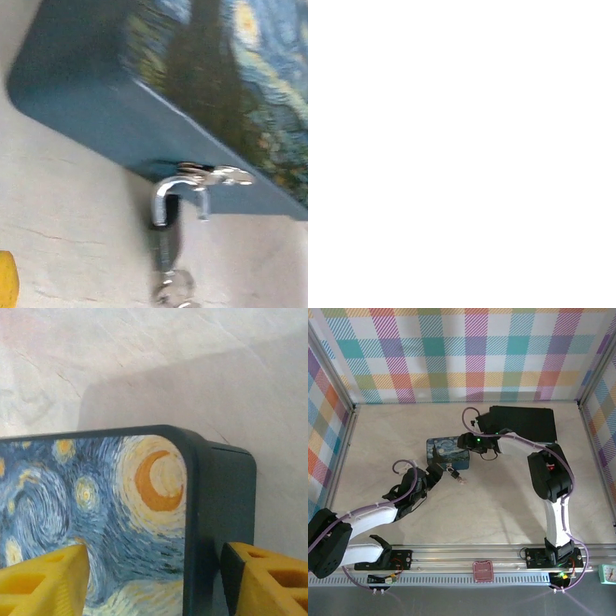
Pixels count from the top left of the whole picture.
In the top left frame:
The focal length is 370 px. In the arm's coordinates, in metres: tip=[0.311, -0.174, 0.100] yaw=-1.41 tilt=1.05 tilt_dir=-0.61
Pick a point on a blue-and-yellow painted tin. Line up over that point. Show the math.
Blue-and-yellow painted tin: at (147, 29)
Spot straight below the gripper: (0, 251)
Offset right in the picture ≈ -0.001 m
Offset up in the picture ≈ 0.068 m
Picture right, in the arm's axes = (cos(yaw), sin(yaw)) = (cos(-1.41), sin(-1.41)) = (0.160, -0.987)
Picture up, in the arm's axes = (-sin(yaw), cos(yaw)) = (0.987, 0.160)
Move = offset right × picture right + offset up × picture up = -0.001 × (0.160, -0.987) + 0.068 × (0.987, 0.160) = (0.067, 0.012) m
Goal = tip + move = (0.311, -0.174) + (0.067, 0.012) = (0.378, -0.162) m
Length of the move = √(0.067² + 0.012²) = 0.068 m
Already lined up (within 0.02 m)? 0.068 ≥ 0.02, so no
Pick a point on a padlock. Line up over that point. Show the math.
Padlock: at (166, 239)
Spot straight below the gripper: (0, 251)
Offset right in the picture ≈ 0.082 m
Offset up in the picture ≈ 0.001 m
Picture right, in the arm's axes = (cos(yaw), sin(yaw)) = (cos(-1.41), sin(-1.41)) = (0.160, -0.987)
Picture up, in the arm's axes = (-sin(yaw), cos(yaw)) = (0.987, 0.160)
Move = offset right × picture right + offset up × picture up = 0.082 × (0.160, -0.987) + 0.001 × (0.987, 0.160) = (0.014, -0.081) m
Goal = tip + move = (0.311, -0.174) + (0.014, -0.081) = (0.325, -0.255) m
Length of the move = √(0.014² + (-0.081)²) = 0.082 m
Already lined up (within 0.02 m)? 0.082 ≥ 0.02, so no
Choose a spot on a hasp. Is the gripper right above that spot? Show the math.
Hasp: at (221, 178)
Spot straight below the gripper: (0, 251)
Offset right in the picture ≈ 0.068 m
Offset up in the picture ≈ 0.030 m
Picture right, in the arm's axes = (cos(yaw), sin(yaw)) = (cos(-1.41), sin(-1.41)) = (0.160, -0.987)
Picture up, in the arm's axes = (-sin(yaw), cos(yaw)) = (0.987, 0.160)
Move = offset right × picture right + offset up × picture up = 0.068 × (0.160, -0.987) + 0.030 × (0.987, 0.160) = (0.040, -0.062) m
Goal = tip + move = (0.311, -0.174) + (0.040, -0.062) = (0.351, -0.236) m
Length of the move = √(0.040² + (-0.062)²) = 0.074 m
Lined up (within 0.02 m)? 0.074 ≥ 0.02, so no
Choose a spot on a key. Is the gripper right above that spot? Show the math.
Key: at (176, 304)
Spot straight below the gripper: (0, 251)
Offset right in the picture ≈ 0.109 m
Offset up in the picture ≈ -0.038 m
Picture right, in the arm's axes = (cos(yaw), sin(yaw)) = (cos(-1.41), sin(-1.41)) = (0.160, -0.987)
Picture up, in the arm's axes = (-sin(yaw), cos(yaw)) = (0.987, 0.160)
Move = offset right × picture right + offset up × picture up = 0.109 × (0.160, -0.987) + (-0.038) × (0.987, 0.160) = (-0.020, -0.114) m
Goal = tip + move = (0.311, -0.174) + (-0.020, -0.114) = (0.291, -0.288) m
Length of the move = √((-0.020)² + (-0.114)²) = 0.116 m
Lined up (within 0.02 m)? 0.116 ≥ 0.02, so no
